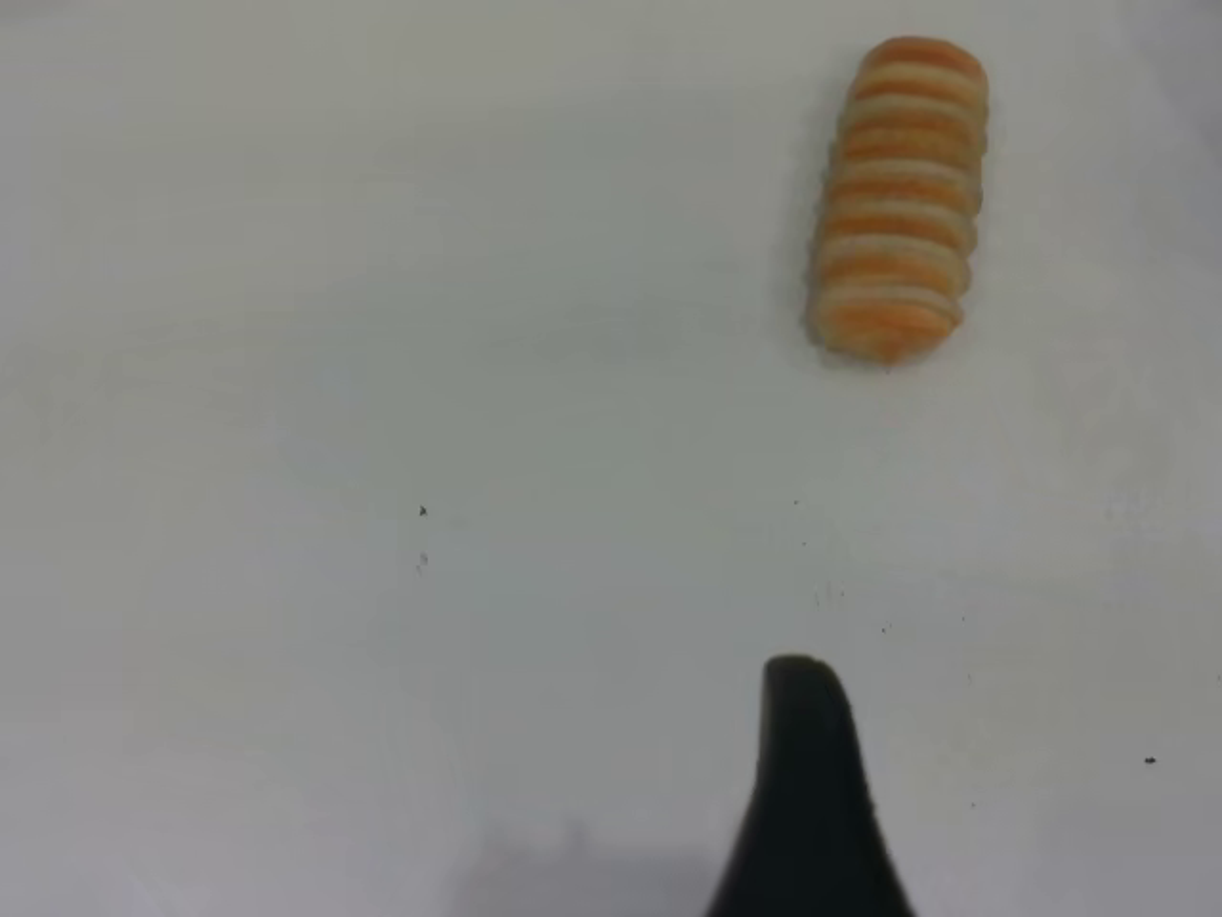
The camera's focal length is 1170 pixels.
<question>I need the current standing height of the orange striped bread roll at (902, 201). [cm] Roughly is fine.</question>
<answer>About 4 cm.</answer>
